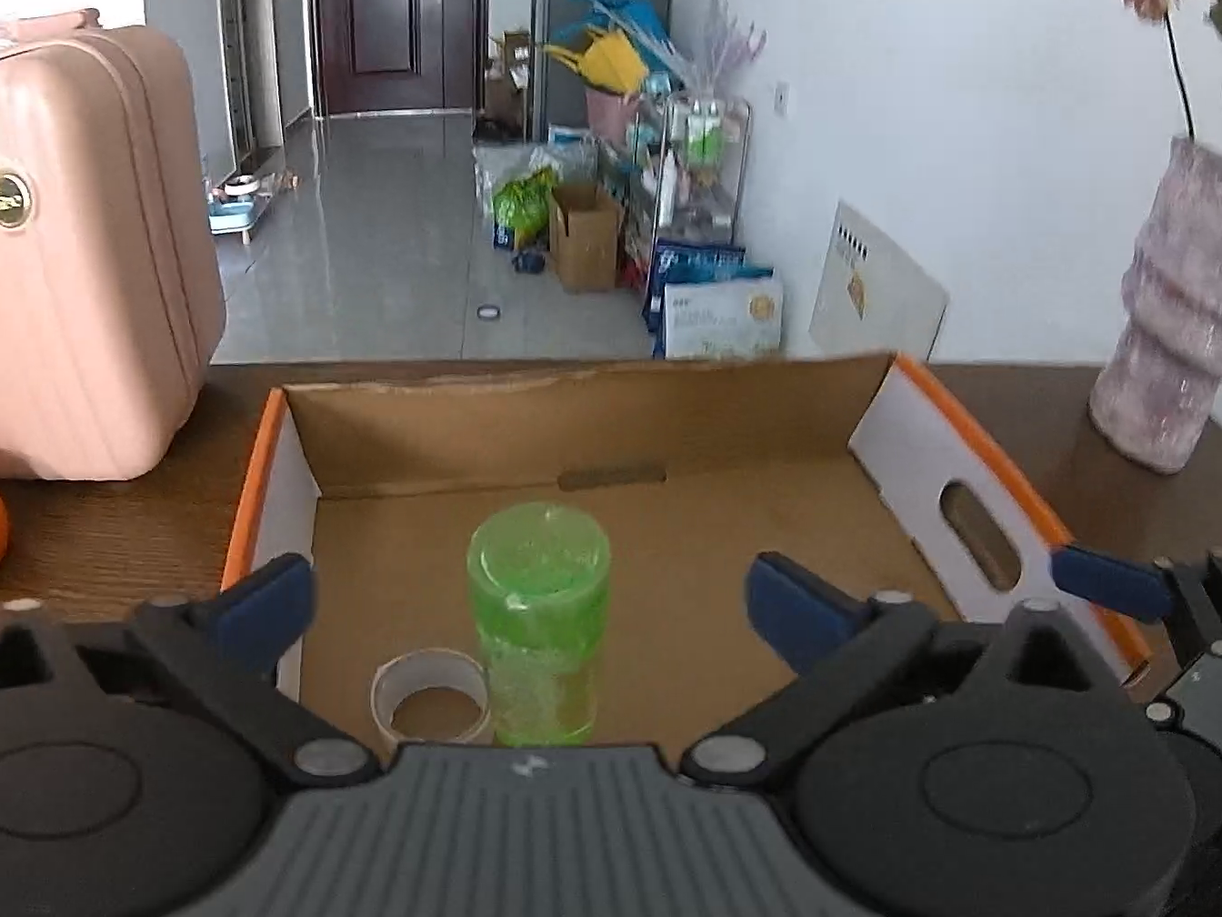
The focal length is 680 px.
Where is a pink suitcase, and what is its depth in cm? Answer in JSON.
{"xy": [10, 259], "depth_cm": 23.8}
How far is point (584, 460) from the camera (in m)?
0.351
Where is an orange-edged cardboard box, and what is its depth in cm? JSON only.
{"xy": [583, 414], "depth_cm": 33.4}
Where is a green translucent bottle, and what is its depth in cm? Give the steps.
Location: (537, 632)
Endpoints: (474, 625), (606, 621)
Span in pixels = √((606 − 474)² + (625 − 621)²) = 132 px
Physical span ≈ 2.9 cm
Depth = focal length × physical span / span in pixels = 680 × 2.9 / 132 = 14.9 cm
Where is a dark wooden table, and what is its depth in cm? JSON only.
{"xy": [110, 541], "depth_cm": 30.1}
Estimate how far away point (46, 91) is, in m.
0.206
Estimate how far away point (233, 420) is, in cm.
38.7
